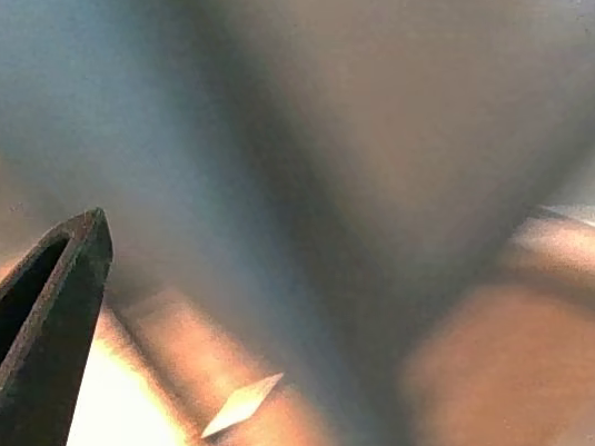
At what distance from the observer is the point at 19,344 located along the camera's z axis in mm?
92

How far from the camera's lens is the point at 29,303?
4.04 inches

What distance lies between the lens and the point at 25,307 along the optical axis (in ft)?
0.34

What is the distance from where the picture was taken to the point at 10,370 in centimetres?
8.7
